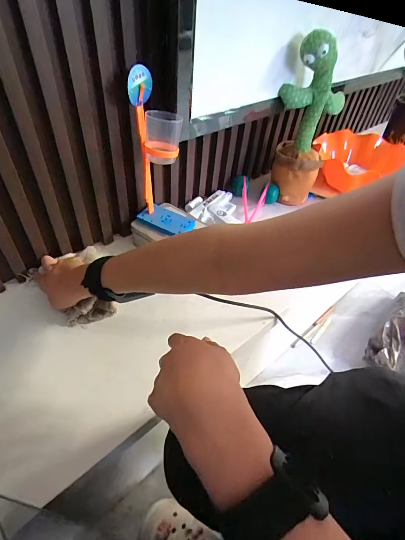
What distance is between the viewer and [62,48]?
0.370 metres

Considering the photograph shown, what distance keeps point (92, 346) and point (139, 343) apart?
0.067 metres

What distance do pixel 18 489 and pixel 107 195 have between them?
1.430 feet

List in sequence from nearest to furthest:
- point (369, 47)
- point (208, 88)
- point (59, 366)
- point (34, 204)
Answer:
point (59, 366)
point (34, 204)
point (369, 47)
point (208, 88)

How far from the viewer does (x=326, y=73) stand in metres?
0.545

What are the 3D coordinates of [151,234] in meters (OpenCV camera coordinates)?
(-0.096, -0.067, 0.571)

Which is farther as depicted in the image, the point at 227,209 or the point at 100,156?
the point at 227,209

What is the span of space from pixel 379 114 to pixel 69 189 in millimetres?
1069

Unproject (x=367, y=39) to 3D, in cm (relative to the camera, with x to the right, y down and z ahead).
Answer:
(34.8, -48.7, 64.7)

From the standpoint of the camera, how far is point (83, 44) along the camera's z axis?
0.385 meters

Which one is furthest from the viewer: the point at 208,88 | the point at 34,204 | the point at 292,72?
the point at 208,88

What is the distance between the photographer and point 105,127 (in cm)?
47.3

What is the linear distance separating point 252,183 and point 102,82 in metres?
0.380

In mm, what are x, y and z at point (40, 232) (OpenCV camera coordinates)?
(-260, -60, 491)

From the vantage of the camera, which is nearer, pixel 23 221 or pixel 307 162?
pixel 23 221

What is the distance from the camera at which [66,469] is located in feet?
1.105

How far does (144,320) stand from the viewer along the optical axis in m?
0.483

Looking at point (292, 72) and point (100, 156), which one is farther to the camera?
point (292, 72)

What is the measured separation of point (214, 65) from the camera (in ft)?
2.154

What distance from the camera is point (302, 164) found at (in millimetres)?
654

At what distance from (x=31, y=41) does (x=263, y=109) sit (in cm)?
38.9

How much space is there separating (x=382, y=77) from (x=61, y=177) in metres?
0.859

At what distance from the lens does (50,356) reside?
0.423m
